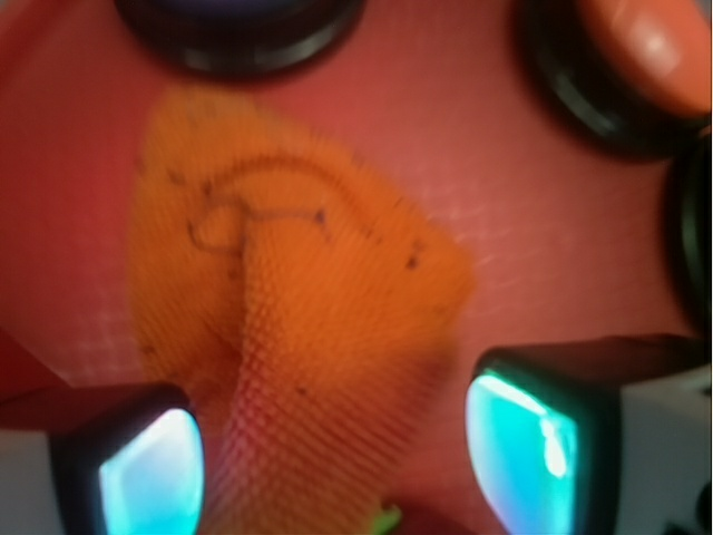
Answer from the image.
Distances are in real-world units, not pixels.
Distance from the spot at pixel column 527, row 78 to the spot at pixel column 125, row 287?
roughly 0.148 m
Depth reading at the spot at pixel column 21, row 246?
I'd say 0.106 m.
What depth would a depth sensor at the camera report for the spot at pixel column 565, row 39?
Around 0.107 m.
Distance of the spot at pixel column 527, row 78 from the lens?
About 0.122 m from the camera.
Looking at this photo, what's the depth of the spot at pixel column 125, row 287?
Close to 0.107 m.
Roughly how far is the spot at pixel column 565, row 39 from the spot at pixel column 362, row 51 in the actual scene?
Looks like 0.064 m.
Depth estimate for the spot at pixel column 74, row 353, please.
That's 0.105 m.
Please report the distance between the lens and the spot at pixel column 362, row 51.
The depth is 0.118 m.
